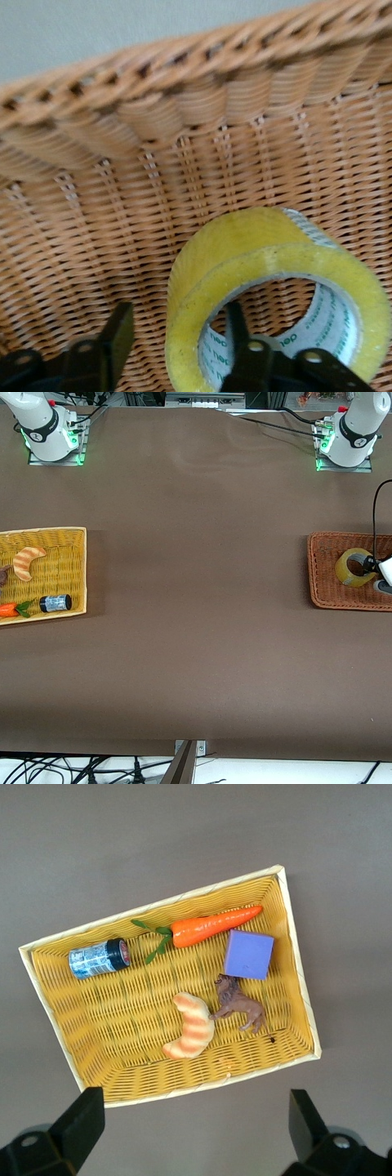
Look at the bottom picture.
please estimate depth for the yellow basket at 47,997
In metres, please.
0.49 metres.
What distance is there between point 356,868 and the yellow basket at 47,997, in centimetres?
Best guess: 51 centimetres.
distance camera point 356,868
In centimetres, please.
I'd estimate 46 centimetres.
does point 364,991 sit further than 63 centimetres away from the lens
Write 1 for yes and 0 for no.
0
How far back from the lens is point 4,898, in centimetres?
Roughly 52 centimetres.
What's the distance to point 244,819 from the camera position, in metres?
It's roughly 0.46 metres from the lens.
